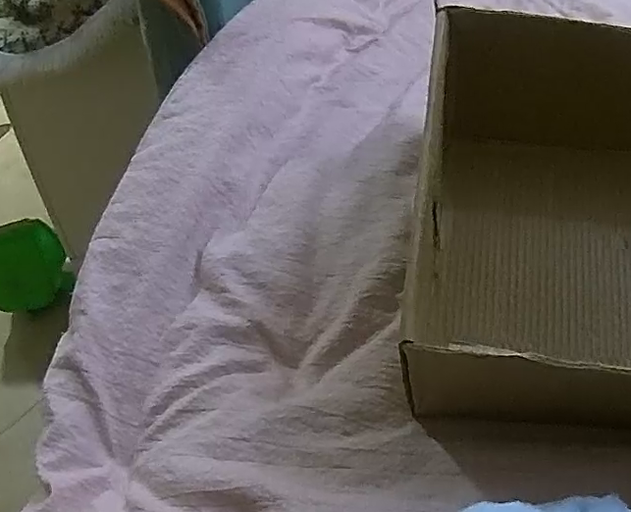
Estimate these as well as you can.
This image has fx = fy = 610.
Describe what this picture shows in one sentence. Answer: An open, empty cardboard box sits on a wrinkled pale pink cloth, with a green object off to the left and a bit of light blue material at the bottom edge.
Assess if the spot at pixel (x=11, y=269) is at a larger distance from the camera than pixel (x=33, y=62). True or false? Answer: True
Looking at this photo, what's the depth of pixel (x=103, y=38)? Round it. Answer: Pixel (x=103, y=38) sits about 72 cm away.
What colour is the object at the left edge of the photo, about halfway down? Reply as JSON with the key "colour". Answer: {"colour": "green"}
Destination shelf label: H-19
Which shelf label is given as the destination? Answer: Shelf H-19
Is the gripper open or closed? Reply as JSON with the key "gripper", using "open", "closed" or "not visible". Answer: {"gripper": "not visible"}
